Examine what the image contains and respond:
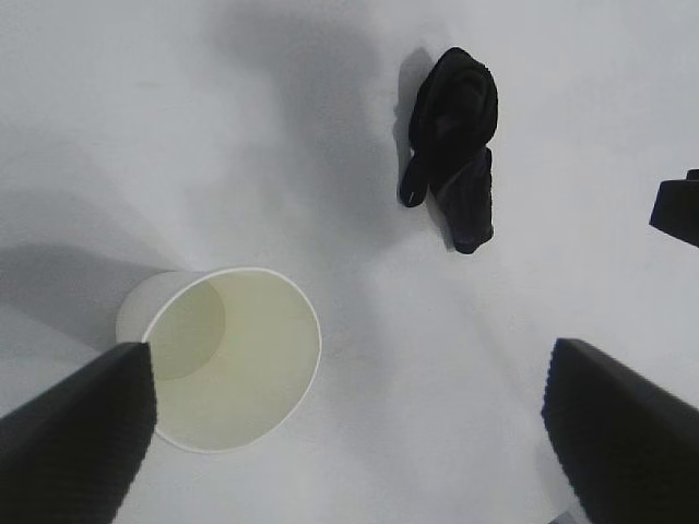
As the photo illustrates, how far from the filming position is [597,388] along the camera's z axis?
102 millimetres

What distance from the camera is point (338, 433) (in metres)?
0.324

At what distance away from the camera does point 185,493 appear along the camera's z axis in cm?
27.3

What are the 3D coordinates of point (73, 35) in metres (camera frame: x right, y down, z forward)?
(-0.117, -0.088, 0.235)

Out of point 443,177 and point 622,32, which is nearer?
point 443,177

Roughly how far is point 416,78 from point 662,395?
27.5 cm

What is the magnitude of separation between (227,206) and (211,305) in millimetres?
49

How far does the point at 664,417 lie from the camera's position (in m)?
0.087

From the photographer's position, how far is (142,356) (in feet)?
0.380

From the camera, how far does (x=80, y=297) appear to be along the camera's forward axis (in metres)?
0.242

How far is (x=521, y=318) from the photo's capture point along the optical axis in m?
0.404

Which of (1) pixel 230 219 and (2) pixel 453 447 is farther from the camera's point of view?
(2) pixel 453 447

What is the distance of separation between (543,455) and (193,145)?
1.140 ft

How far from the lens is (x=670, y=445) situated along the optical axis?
8.2 centimetres

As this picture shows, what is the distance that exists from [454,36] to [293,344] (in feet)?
0.741

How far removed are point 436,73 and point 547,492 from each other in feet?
1.088

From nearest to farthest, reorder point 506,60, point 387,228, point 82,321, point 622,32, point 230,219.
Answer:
point 82,321
point 230,219
point 387,228
point 506,60
point 622,32

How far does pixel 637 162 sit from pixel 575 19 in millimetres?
136

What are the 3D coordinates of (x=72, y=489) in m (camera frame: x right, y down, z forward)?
(-0.045, 0.039, 0.090)

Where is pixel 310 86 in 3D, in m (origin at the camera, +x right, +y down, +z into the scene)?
(-0.024, -0.085, 0.299)

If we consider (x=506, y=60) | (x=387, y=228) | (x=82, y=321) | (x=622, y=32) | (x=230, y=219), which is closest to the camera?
(x=82, y=321)

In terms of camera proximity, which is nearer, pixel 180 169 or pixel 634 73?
pixel 180 169

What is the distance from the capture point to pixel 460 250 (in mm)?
362
